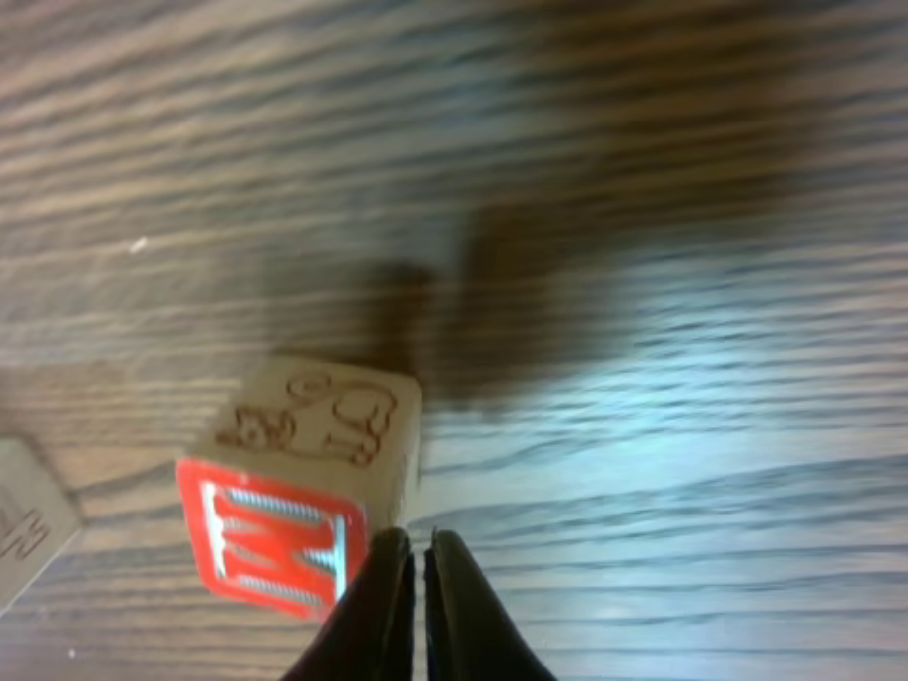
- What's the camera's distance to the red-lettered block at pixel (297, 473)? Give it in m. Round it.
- 0.09 meters.
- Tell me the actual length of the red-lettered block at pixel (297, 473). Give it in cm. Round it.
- 5 centimeters.
